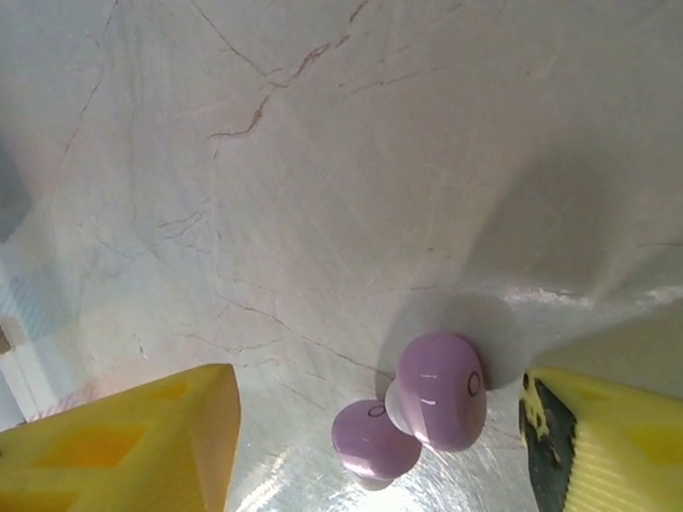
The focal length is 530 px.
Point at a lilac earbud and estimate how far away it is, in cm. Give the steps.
Position in the image: (373, 451)
Opposite edges: (341, 410), (401, 475)
Apparent span = sqrt((401 - 341)**2 + (475 - 410)**2) = 88 px
Real span ~ 1.9 cm
Depth = focal length * real span / apparent span = 530 * 1.9 / 88 = 11.4 cm
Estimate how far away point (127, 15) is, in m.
0.137
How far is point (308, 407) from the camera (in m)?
0.146
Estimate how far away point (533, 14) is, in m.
0.069
